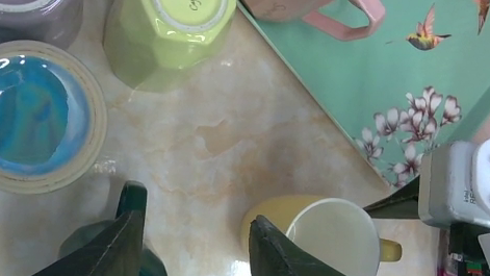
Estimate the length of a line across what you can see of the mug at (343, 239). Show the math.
True size ≈ 12.6 cm
Edges: (250, 210), (400, 257)
Size in the image = sqrt((400 - 250)^2 + (257 - 210)^2) = 157 px
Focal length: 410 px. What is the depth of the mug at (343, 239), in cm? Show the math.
Depth = focal length * true size / size in the image = 410 * 12.6 / 157 = 32.9 cm
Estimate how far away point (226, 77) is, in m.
0.367
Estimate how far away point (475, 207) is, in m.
0.188
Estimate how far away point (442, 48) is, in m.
0.426
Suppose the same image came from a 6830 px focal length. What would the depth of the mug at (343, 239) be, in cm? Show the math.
Depth = focal length * true size / size in the image = 6830 * 12.6 / 157 = 548.1 cm
